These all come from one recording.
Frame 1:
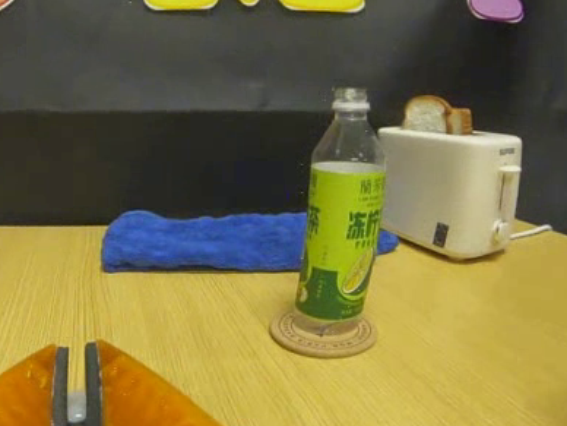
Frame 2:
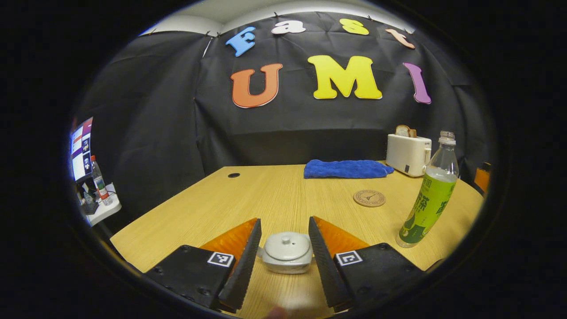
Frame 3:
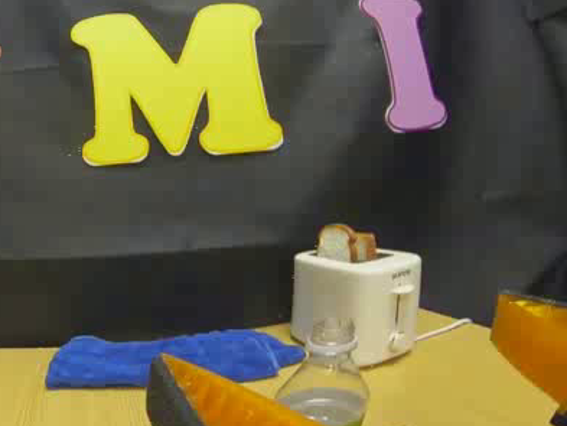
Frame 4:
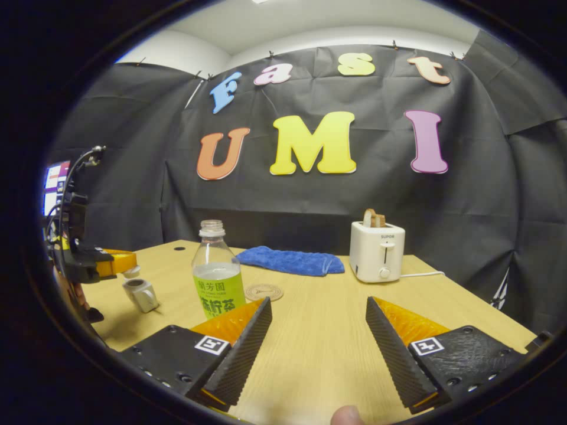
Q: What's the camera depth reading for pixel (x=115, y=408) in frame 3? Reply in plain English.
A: It's about 47.9 cm away.
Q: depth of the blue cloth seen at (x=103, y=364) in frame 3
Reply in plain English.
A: 56.4 cm or so.
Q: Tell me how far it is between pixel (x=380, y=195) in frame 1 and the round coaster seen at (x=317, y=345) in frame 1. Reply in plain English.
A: About 12.8 cm, straight-line.
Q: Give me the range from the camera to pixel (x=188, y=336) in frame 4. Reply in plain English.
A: Roughly 7.0 cm from the viewpoint.
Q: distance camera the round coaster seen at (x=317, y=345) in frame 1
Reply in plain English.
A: Its depth is about 34.4 cm.
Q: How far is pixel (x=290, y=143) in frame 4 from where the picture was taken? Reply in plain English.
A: Around 77.4 cm.
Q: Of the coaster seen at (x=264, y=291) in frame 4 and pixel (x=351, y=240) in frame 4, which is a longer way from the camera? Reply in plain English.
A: Pixel (x=351, y=240) in frame 4, by depth.
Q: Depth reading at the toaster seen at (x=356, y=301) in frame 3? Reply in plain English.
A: Looks like 58.0 cm.
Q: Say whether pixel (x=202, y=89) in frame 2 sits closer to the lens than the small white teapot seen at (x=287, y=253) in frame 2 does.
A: No
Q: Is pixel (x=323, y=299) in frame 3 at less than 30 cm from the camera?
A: No
